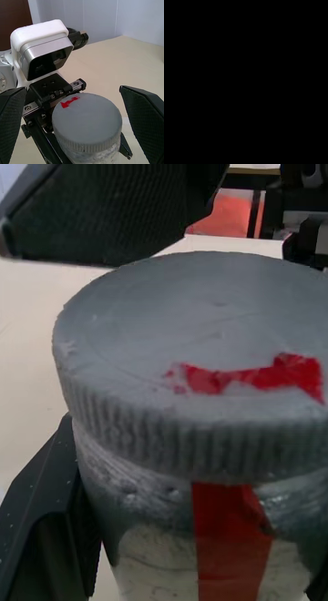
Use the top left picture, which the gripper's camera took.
I'm curious how wide the lid at (87, 120) is.
A) 2.9 cm
B) 4.4 cm
Answer: B
Guess how far the lid at (87, 120) is from the lens.
A) 15.3 cm
B) 50.6 cm
C) 8.4 cm
D) 27.8 cm
Answer: C
